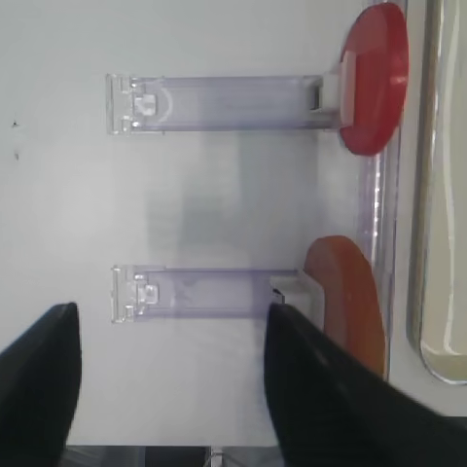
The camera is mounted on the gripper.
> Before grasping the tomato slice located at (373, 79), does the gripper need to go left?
No.
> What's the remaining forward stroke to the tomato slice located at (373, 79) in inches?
6 inches.
